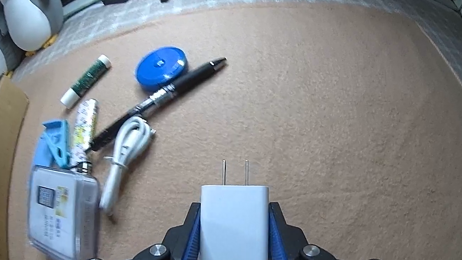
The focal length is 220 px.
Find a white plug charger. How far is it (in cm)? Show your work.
Position in the image: (233, 244)
Edge pixels: (200, 217), (268, 219)
Apparent size = sqrt((268 - 200)^2 + (219 - 217)^2) = 68 px
Actual size ≈ 3.4 cm
Depth = focal length * actual size / apparent size = 220 * 3.4 / 68 = 11.0 cm
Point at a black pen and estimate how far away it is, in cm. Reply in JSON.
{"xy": [188, 81], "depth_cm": 17.4}
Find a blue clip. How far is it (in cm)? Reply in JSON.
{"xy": [56, 134], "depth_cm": 17.5}
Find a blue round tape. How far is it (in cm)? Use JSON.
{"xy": [162, 65], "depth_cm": 18.0}
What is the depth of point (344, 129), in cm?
15.5
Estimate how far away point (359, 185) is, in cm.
13.7
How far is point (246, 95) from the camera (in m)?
0.174
